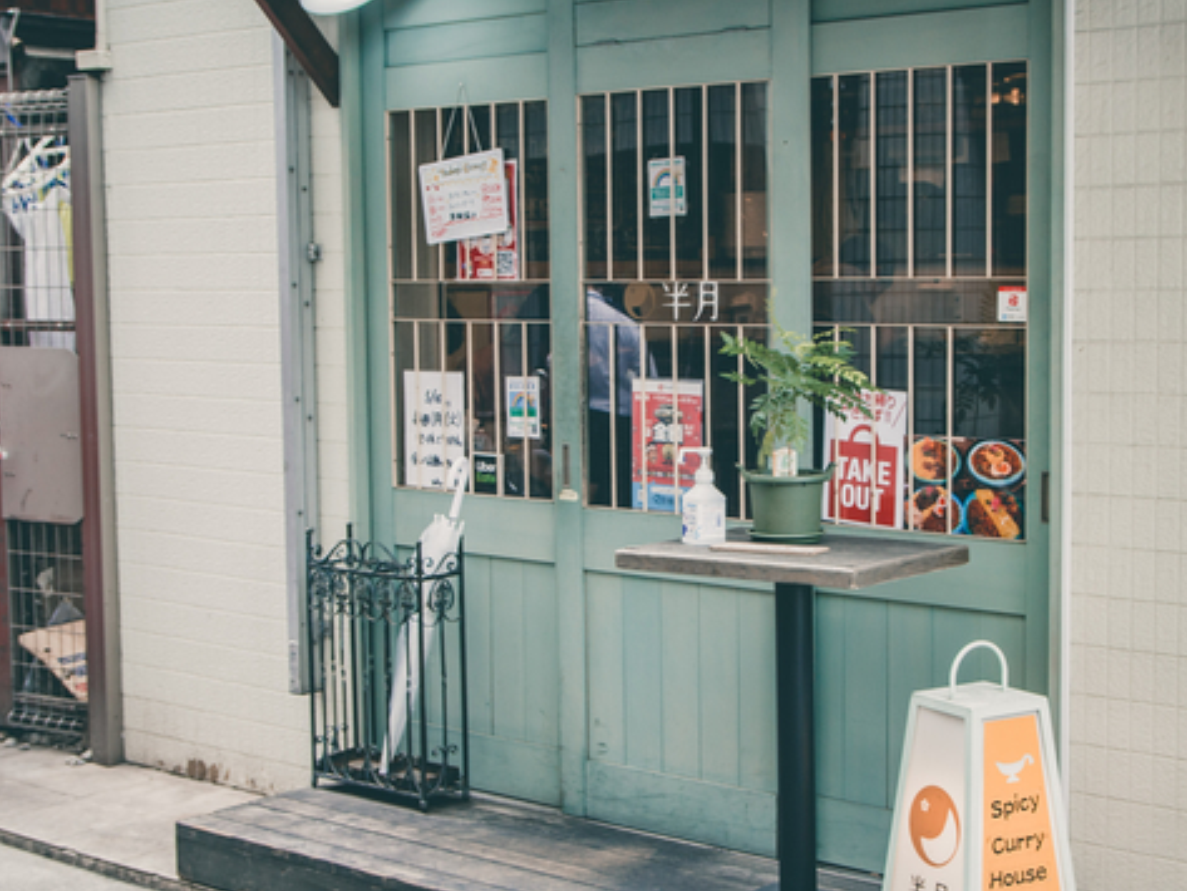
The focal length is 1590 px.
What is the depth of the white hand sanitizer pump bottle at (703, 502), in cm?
448.4
